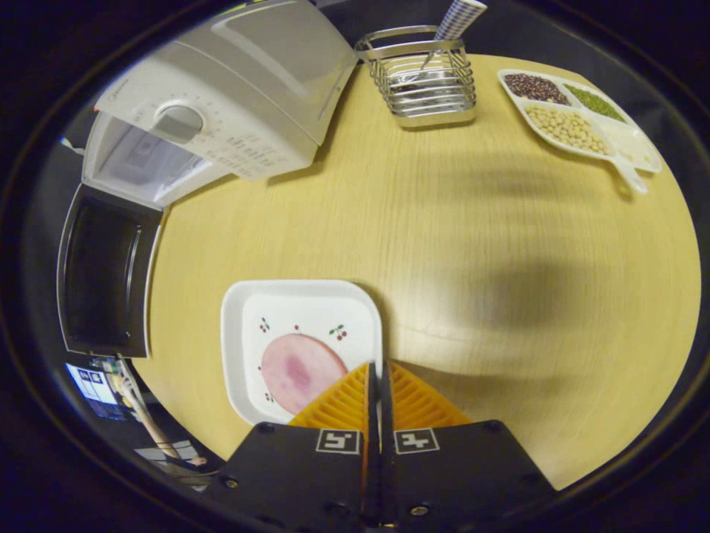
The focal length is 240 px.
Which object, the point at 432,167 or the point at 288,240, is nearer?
the point at 432,167

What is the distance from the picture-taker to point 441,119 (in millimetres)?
138

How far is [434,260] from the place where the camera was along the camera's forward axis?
0.138 metres

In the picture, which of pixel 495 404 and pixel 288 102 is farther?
pixel 288 102

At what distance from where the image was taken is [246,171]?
0.190m

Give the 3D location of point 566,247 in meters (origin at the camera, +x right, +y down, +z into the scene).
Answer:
(0.126, -0.014, 0.101)

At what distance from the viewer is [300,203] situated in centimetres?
19.7

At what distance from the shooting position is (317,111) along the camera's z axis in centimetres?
17.4

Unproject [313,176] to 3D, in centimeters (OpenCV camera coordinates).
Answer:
(-3.8, -9.1, 19.8)

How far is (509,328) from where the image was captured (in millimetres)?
112

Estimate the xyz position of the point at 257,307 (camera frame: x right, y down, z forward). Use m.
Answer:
(-0.085, 0.040, 0.191)

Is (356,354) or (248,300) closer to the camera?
(356,354)

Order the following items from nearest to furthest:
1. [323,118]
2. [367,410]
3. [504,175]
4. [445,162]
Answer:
[367,410] < [504,175] < [445,162] < [323,118]

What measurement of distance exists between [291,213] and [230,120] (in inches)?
4.22

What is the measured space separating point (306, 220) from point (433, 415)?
175mm

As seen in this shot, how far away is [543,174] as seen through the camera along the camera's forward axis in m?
0.112

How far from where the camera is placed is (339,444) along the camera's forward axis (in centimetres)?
5.7

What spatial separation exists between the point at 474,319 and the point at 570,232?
0.294ft

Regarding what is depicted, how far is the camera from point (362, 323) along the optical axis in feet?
0.495

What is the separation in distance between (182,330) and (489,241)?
0.371 meters

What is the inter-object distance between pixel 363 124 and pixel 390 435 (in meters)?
0.254

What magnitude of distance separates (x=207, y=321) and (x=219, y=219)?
0.456 ft

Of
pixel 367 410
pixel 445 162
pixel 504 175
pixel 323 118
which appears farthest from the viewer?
pixel 323 118
